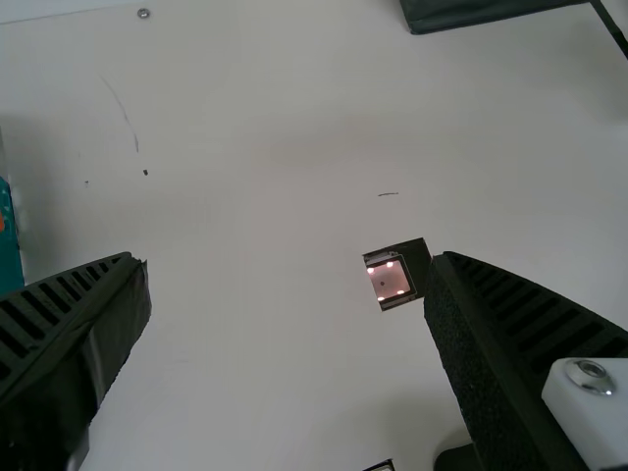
Question: What distance is point <306, 335> from the camera at?
Options: 37 cm | 108 cm | 63 cm
Answer: 37 cm

Question: Depth estimate for point <388, 294>, please.
Options: 39 cm | 21 cm
Answer: 39 cm

Question: Which one is more in the foreground, point <525, 99> or point <407, 425>?
Options: point <525, 99> | point <407, 425>
Answer: point <407, 425>

Question: Say how much deeper point <389, 41> sits than point <114, 135>.
Options: 8 cm | 4 cm
Answer: 8 cm

Question: Where along the depth axis is point <602, 124>, counting from the camera?
Options: 49 cm | 29 cm
Answer: 49 cm

Question: From point <114, 135>, how far is point <525, 99>?
Options: 49 cm | 143 cm | 84 cm | 242 cm
Answer: 49 cm

